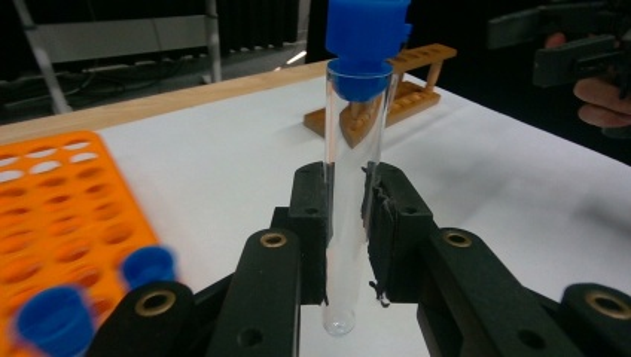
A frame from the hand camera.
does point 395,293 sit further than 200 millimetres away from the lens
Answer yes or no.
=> No.
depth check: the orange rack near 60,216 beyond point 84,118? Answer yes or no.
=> No.
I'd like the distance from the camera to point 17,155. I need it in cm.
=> 23.8 centimetres.
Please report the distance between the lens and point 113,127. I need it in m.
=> 0.364 metres.
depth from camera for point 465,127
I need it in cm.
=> 47.2 centimetres.
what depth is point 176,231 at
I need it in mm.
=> 259 millimetres.
